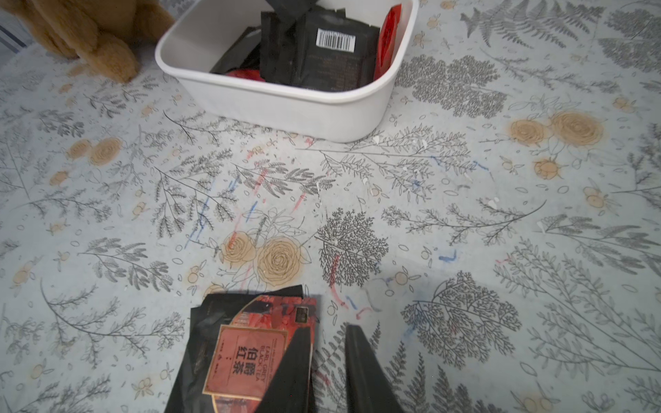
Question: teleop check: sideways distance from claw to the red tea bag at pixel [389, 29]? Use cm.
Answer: right by 5.6 cm

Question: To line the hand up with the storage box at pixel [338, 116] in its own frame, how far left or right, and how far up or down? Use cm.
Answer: right by 0.8 cm, up by 6.4 cm

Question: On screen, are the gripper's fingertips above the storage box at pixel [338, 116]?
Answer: no

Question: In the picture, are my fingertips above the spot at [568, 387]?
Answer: yes

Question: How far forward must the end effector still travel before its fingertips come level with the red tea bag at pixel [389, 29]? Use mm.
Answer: 204 mm

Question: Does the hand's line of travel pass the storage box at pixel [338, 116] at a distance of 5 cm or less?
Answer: no

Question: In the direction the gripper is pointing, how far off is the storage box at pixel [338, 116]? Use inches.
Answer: 5.6 in

